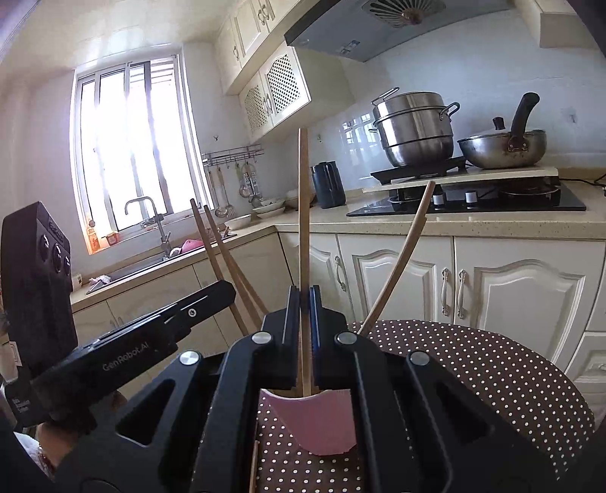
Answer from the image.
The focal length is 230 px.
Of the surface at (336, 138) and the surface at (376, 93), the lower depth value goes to the surface at (376, 93).
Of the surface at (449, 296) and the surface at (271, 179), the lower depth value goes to the surface at (449, 296).
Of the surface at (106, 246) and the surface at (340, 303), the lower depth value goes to the surface at (340, 303).
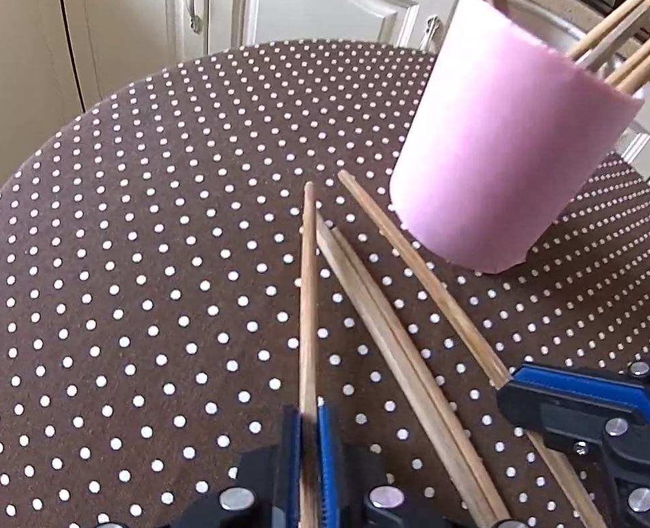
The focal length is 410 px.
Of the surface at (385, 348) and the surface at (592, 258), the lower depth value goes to the surface at (385, 348).
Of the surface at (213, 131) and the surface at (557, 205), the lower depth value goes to the surface at (557, 205).
